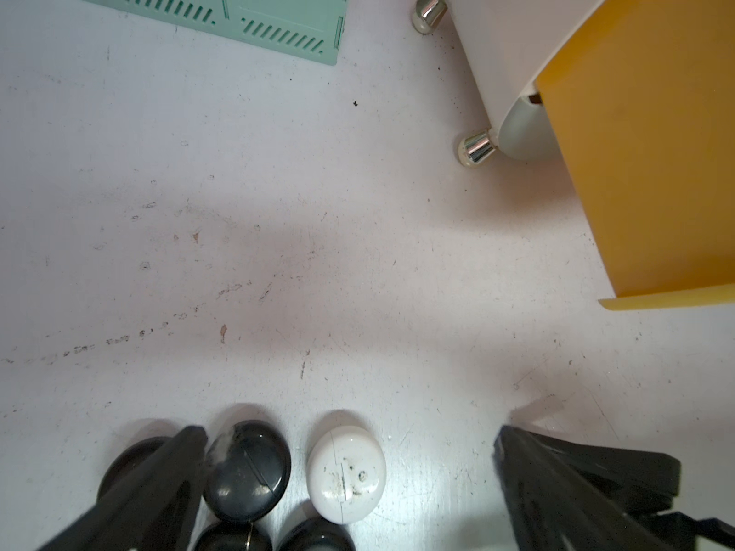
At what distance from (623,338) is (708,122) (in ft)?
0.72

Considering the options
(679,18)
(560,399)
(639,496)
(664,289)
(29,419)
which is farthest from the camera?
(560,399)

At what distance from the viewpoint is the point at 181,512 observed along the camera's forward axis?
0.274 feet

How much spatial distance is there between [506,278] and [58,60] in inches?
14.04

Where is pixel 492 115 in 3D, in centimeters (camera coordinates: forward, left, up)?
(20.1, -8.0, 9.7)

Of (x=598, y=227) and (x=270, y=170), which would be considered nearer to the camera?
(x=598, y=227)

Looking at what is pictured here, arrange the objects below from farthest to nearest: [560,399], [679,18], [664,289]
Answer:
1. [560,399]
2. [664,289]
3. [679,18]

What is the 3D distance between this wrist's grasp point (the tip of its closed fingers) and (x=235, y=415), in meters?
0.12

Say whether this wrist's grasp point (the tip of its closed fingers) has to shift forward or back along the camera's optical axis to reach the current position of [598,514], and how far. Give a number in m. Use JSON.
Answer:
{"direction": "back", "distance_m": 0.030}

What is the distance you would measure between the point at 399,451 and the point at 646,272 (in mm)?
166

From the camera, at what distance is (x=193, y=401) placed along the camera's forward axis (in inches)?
7.23

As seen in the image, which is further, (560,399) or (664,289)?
(560,399)

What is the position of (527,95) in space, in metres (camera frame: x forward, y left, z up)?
(0.168, -0.085, 0.090)

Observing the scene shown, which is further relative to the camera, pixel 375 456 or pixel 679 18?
pixel 375 456

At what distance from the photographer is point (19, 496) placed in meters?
0.15

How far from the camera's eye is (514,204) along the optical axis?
27.4 cm

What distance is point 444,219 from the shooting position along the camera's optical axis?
253mm

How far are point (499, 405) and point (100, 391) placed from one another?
0.26 meters

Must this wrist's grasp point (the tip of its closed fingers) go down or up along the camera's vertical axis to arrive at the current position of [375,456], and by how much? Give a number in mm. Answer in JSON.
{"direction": "down", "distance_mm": 54}

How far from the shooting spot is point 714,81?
0.354 ft

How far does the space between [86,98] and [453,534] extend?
14.54 inches

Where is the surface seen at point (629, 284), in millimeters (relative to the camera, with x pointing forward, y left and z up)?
(148, -119, -4)

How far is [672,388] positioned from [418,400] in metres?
0.24

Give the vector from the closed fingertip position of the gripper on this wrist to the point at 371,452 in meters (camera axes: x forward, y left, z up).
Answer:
(0.094, -0.007, -0.051)

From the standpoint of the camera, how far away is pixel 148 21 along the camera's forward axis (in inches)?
8.47

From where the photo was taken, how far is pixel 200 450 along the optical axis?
96mm

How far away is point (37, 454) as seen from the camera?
0.16m
